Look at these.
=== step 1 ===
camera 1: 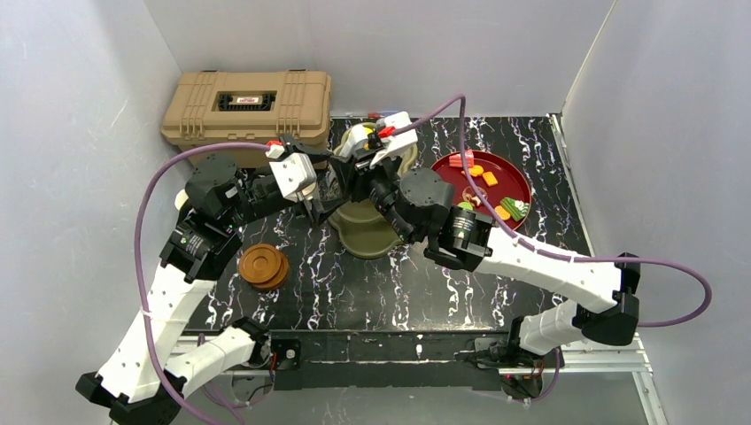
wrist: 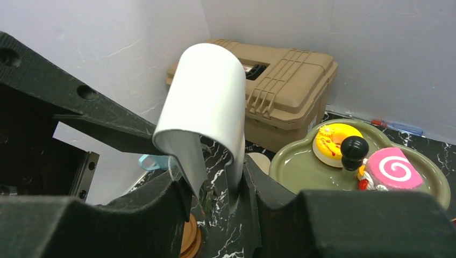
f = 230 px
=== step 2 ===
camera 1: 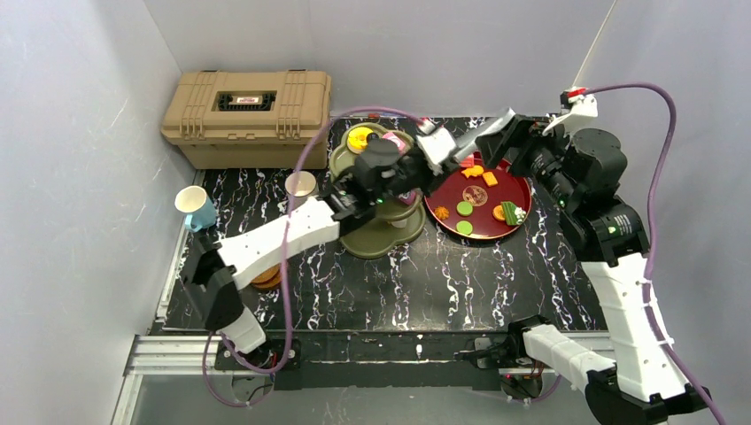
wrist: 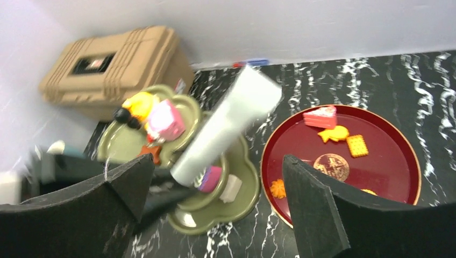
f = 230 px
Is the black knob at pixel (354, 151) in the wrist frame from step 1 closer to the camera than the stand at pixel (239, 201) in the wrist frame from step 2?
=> yes
